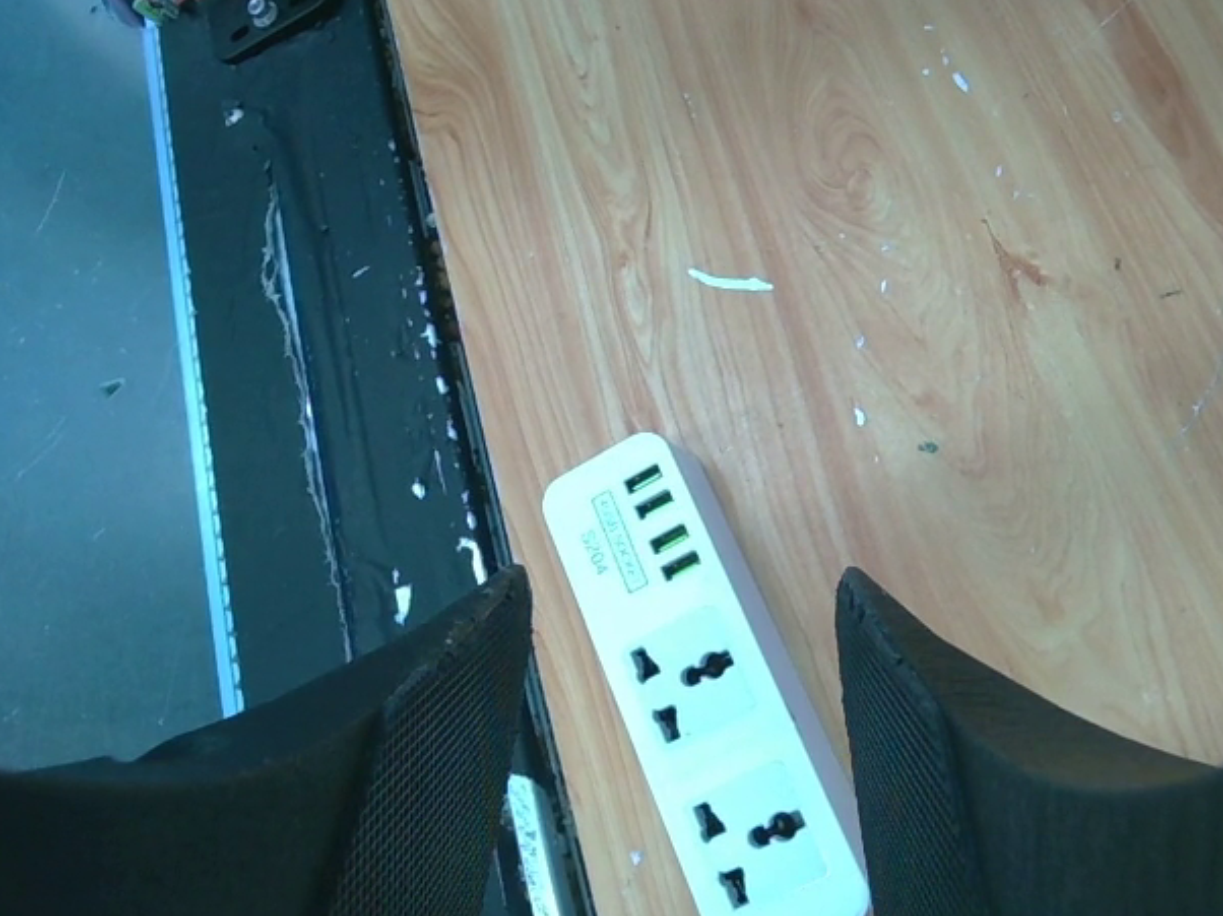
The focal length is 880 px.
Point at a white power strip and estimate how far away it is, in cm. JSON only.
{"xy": [728, 736], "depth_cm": 25.6}
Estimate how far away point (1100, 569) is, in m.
0.261
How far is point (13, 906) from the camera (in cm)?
4.3
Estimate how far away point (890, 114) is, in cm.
31.2
